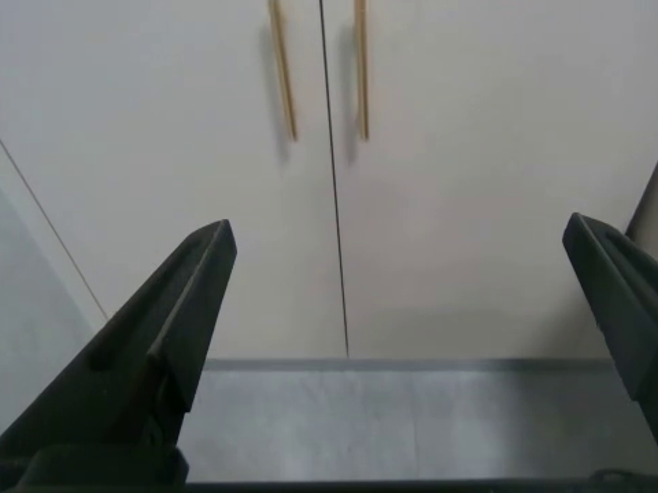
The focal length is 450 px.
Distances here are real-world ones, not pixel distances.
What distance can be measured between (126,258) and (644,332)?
63.7cm

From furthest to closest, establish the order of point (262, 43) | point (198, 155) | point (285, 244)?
point (285, 244), point (198, 155), point (262, 43)

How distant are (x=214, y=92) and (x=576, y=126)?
0.394m

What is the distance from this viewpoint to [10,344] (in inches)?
23.09

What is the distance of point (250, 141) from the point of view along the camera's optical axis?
506 mm

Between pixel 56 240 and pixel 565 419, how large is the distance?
0.840 metres

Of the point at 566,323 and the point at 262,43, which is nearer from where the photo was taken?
the point at 262,43

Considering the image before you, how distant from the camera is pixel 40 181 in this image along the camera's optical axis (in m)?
0.553

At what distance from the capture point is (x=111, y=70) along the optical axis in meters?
0.463

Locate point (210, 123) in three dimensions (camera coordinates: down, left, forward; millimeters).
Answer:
(-133, 127, 495)

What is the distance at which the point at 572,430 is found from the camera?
2.384ft

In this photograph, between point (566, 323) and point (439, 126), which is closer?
point (439, 126)

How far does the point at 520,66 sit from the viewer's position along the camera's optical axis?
438 millimetres

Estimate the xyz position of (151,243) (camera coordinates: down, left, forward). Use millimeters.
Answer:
(-5, 231, 606)

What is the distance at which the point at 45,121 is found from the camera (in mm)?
503

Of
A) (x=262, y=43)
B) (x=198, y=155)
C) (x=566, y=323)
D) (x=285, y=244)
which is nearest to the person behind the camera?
(x=262, y=43)

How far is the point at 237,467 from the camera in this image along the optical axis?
74.2 cm

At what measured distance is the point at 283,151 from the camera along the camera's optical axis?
20.14 inches

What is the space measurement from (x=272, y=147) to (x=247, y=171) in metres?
0.045

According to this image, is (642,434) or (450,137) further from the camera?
(642,434)

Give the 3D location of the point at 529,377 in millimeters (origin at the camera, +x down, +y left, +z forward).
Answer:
(247, -379, 807)

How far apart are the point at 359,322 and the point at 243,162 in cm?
31.6

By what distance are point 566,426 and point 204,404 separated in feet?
2.110
